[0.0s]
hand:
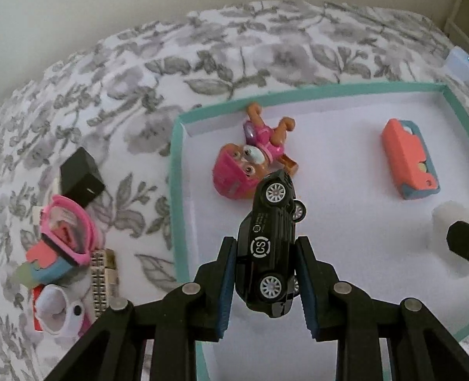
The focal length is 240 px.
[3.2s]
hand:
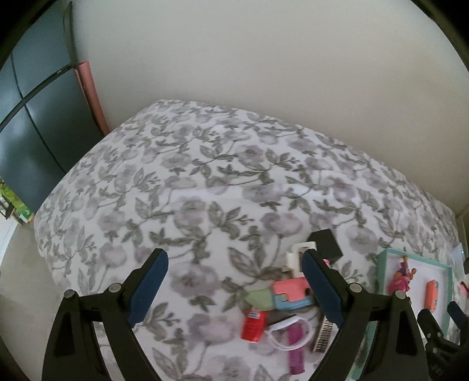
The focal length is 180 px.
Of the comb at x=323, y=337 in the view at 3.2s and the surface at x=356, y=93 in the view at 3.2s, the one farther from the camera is the surface at x=356, y=93 in the view at 3.2s.
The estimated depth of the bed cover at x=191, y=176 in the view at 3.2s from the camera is 357 millimetres.
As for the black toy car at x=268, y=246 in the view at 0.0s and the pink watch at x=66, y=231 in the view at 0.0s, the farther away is the pink watch.
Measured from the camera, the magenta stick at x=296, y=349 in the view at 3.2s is 167 millimetres away.
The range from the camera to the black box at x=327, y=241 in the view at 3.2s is 238 millimetres.
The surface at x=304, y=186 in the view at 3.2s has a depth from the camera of 316 millimetres.
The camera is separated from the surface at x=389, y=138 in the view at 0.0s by 168 millimetres.
